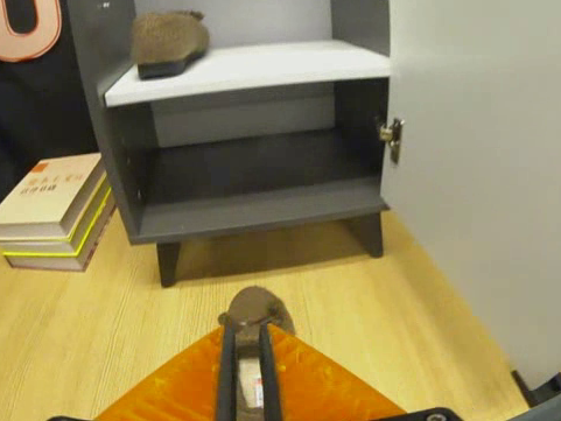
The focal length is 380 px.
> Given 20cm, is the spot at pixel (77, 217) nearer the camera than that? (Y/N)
N
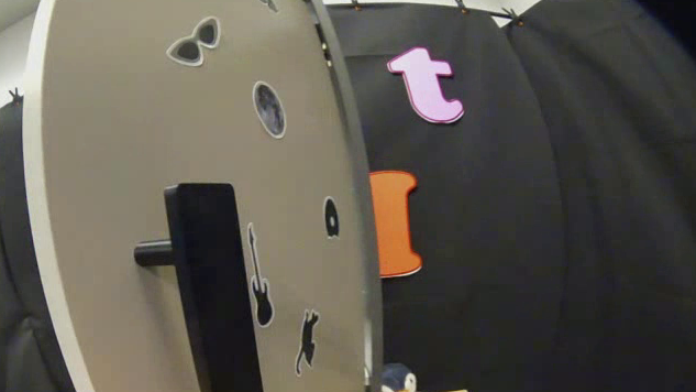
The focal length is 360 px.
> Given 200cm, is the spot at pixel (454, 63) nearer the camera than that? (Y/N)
Y
